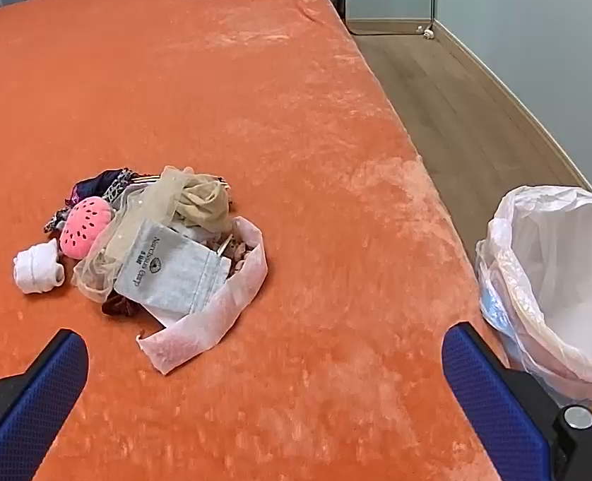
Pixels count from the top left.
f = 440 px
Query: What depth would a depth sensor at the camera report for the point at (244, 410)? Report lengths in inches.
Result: Around 14 in.
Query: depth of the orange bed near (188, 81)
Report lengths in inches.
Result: Looks like 29 in.
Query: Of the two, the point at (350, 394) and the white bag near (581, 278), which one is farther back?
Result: The white bag near (581, 278) is farther.
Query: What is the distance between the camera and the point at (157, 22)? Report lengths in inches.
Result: Maybe 38 in.
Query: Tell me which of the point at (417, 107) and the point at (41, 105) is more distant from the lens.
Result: The point at (417, 107) is deeper.
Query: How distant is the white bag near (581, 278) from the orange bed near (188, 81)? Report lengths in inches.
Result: Estimated: 28 in.
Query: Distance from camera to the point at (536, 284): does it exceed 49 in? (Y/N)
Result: N
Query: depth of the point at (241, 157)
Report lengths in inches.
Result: Depth: 23 in.
